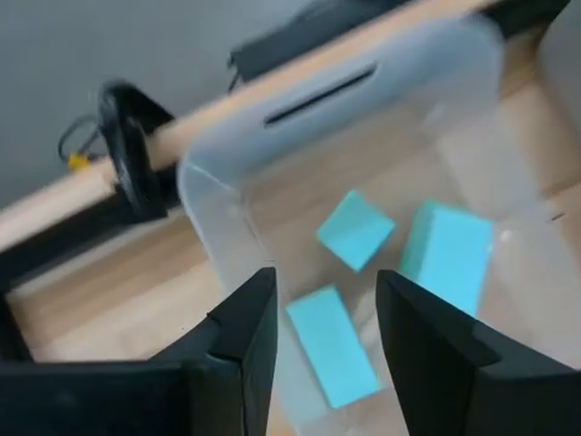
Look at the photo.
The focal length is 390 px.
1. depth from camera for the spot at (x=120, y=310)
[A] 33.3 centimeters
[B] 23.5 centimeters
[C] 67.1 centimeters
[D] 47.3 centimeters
[B] 23.5 centimeters
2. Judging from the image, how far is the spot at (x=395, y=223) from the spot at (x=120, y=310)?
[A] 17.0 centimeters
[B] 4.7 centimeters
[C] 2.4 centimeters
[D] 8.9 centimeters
[A] 17.0 centimeters
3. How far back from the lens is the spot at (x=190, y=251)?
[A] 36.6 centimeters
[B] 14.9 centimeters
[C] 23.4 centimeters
[C] 23.4 centimeters
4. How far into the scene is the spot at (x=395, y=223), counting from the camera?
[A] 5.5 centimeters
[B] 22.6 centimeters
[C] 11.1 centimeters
[B] 22.6 centimeters
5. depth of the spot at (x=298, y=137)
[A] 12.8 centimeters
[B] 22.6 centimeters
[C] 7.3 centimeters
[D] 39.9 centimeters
[B] 22.6 centimeters
